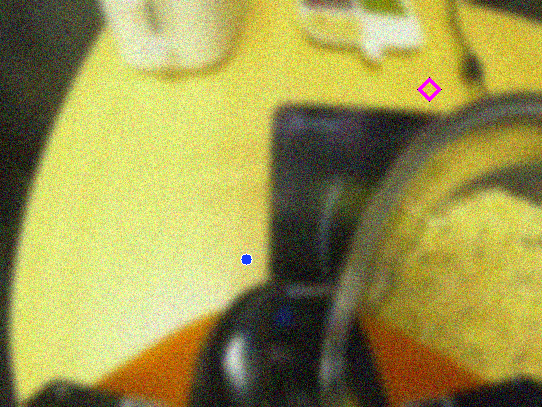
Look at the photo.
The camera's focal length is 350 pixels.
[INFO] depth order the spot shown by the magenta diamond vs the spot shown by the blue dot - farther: the spot shown by the magenta diamond
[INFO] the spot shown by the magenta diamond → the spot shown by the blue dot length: 9 in
